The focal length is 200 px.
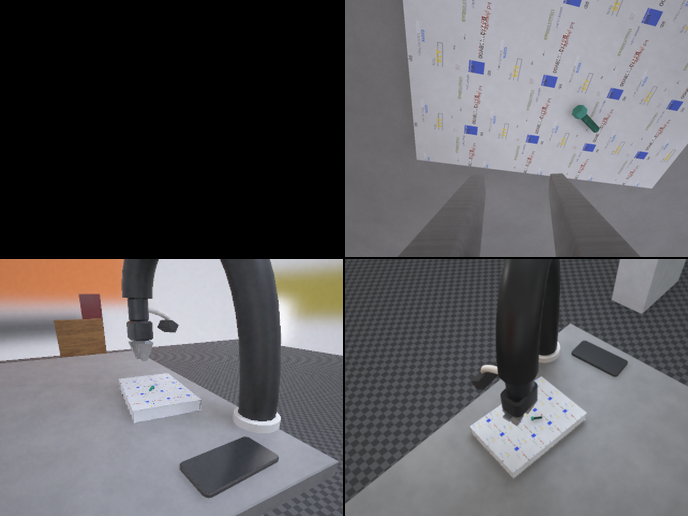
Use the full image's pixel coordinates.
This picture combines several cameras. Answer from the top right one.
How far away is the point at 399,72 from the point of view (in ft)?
0.54

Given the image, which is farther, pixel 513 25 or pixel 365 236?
pixel 365 236

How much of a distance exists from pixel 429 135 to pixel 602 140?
0.469 feet

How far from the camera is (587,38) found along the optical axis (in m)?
0.13

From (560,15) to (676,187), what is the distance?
0.25 m

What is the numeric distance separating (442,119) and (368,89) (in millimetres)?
72

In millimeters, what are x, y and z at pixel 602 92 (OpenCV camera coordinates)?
(63, -26, 147)

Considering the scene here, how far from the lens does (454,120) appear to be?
0.16 m

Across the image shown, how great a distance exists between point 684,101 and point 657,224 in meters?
0.22

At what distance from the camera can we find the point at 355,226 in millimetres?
270

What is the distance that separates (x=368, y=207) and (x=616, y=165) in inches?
11.28

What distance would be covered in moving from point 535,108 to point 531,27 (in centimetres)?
5.6

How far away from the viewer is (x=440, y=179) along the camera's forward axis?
0.23 metres

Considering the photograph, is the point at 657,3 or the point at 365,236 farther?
the point at 365,236

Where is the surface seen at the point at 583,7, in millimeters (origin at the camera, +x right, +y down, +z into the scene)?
(39, -71, 118)

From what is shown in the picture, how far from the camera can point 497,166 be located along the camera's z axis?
0.18 metres

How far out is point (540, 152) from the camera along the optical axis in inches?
6.90

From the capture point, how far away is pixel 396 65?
0.16 m

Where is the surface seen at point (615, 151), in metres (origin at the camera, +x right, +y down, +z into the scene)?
(0.087, 0.020, 0.176)

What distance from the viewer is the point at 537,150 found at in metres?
0.17
